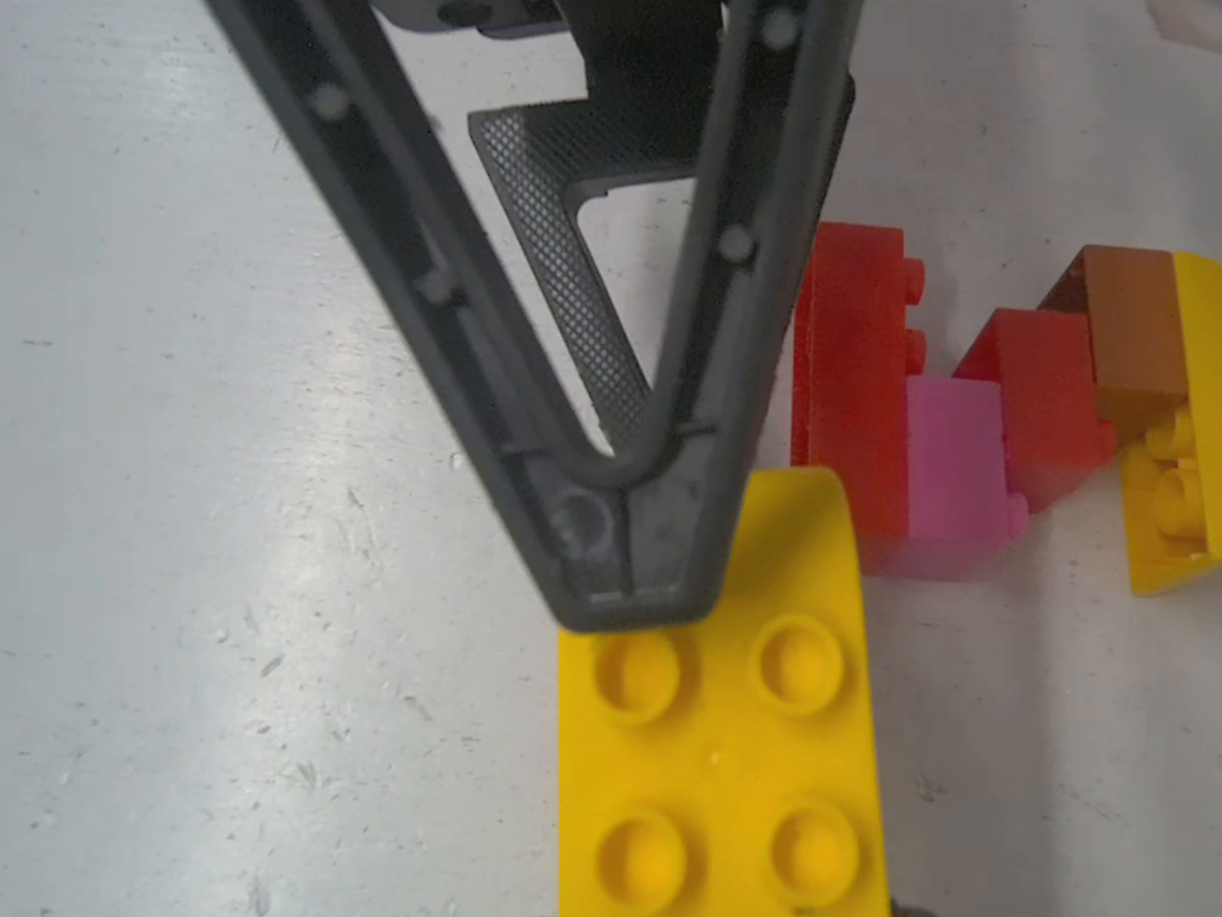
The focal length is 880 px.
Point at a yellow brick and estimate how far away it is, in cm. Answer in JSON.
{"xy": [719, 796], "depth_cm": 8.9}
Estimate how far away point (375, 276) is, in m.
0.075
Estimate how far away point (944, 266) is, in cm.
22.5
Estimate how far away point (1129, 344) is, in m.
0.186
